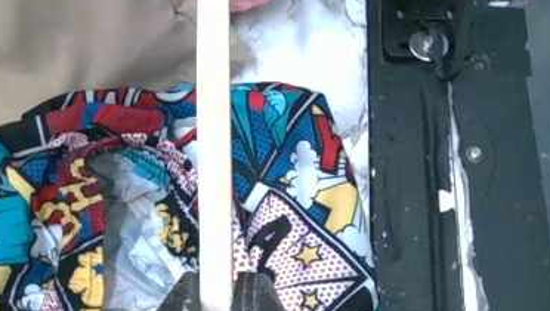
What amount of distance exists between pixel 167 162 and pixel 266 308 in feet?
1.022

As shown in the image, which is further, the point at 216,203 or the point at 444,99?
the point at 444,99

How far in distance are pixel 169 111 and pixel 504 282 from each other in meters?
0.260

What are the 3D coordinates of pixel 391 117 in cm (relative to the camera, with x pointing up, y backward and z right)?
(2.8, -49.1, 8.8)

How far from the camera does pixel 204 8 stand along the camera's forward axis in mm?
139

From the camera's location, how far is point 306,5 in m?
0.542

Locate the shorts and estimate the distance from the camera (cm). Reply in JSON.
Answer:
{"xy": [55, 230], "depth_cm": 42.6}

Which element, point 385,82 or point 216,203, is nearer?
point 216,203

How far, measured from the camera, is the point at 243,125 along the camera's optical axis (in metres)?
0.455

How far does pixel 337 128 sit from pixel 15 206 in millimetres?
235

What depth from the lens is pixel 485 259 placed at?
0.435 meters

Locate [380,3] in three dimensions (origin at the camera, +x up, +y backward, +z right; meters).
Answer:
(0.122, -0.533, 0.086)

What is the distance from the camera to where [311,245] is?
423 mm

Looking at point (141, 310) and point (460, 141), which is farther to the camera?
point (460, 141)

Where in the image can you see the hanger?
(215,111)

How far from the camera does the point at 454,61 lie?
1.615ft

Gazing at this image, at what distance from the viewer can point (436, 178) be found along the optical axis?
466 millimetres

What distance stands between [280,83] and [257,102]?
45mm

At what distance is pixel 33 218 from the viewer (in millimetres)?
419
